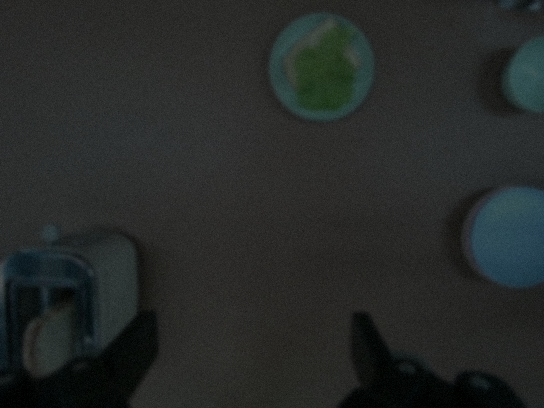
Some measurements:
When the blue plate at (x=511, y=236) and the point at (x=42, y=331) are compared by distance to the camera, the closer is the point at (x=42, y=331).
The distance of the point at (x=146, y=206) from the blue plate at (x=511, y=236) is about 0.750 metres.
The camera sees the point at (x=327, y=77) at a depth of 0.623 metres.
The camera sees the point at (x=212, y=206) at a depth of 0.673 metres.
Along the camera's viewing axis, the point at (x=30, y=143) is 0.652 metres out.
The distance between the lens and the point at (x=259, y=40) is 0.643 metres.
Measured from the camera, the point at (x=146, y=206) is 0.670 metres away.
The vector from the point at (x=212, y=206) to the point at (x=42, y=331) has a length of 0.343 metres.
